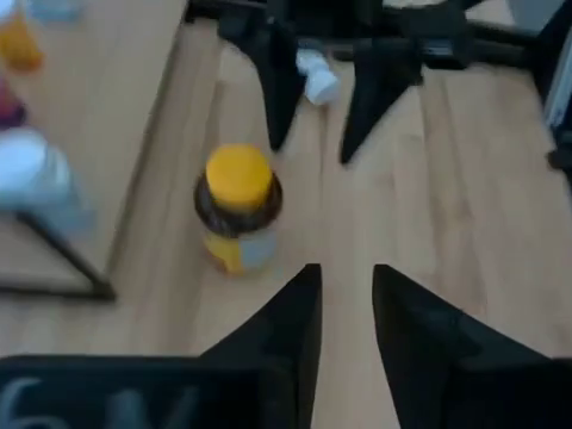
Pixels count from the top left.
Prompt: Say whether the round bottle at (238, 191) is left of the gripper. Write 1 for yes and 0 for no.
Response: 1

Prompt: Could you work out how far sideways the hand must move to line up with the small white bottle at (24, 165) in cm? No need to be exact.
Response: left 21 centimetres

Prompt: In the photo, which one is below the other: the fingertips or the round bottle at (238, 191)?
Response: the fingertips

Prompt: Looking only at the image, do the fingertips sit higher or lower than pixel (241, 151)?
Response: lower

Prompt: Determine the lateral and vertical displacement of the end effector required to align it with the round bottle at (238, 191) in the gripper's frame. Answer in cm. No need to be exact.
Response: left 7 centimetres / down 2 centimetres

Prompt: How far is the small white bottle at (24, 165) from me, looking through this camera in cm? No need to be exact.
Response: 26 centimetres

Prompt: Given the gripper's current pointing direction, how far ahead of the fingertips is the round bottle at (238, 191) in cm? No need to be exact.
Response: 17 centimetres

